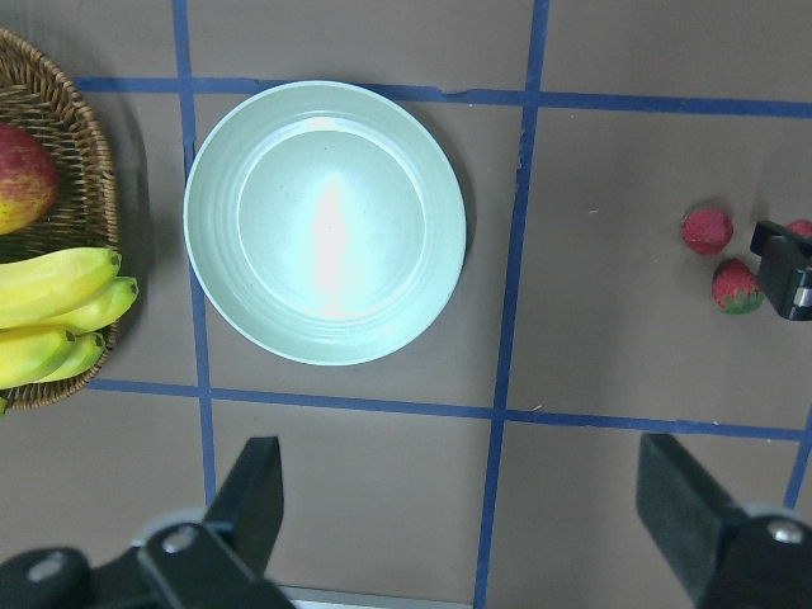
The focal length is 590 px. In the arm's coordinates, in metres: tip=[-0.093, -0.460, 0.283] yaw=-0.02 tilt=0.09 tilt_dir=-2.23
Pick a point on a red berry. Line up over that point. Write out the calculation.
Red berry: pixel (706, 227)
Where the gripper would land: (462, 252)
Error right in the picture ≈ 0.162 m
Error up in the picture ≈ 0.016 m
Picture right, in the arm's axes = (cos(yaw), sin(yaw)) = (cos(-0.02), sin(-0.02)) = (1.000, -0.020)
Picture up, in the arm's axes = (-sin(yaw), cos(yaw)) = (0.020, 1.000)
Move = error right × picture right + error up × picture up = 0.162 × (1.000, -0.020) + 0.016 × (0.020, 1.000) = (0.162, 0.013) m
New position = tip + move = (-0.093, -0.460) + (0.162, 0.013) = (0.069, -0.447) m
Distance to move = √(0.162² + 0.013²) = 0.163 m
Already lined up (within 0.02 m)? 0.163 ≥ 0.02, so no
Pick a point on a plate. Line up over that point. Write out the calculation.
Plate: pixel (325, 215)
Where the gripper would land: (462, 252)
Error right in the picture ≈ -0.099 m
Error up in the picture ≈ 0.025 m
Picture right, in the arm's axes = (cos(yaw), sin(yaw)) = (cos(-0.02), sin(-0.02)) = (1.000, -0.020)
Picture up, in the arm's axes = (-sin(yaw), cos(yaw)) = (0.020, 1.000)
Move = error right × picture right + error up × picture up = -0.099 × (1.000, -0.020) + 0.025 × (0.020, 1.000) = (-0.099, 0.027) m
New position = tip + move = (-0.093, -0.460) + (-0.099, 0.027) = (-0.192, -0.433) m
Distance to move = √((-0.099)² + 0.027²) = 0.103 m
Already lined up (within 0.02 m)? 0.103 ≥ 0.02, so no
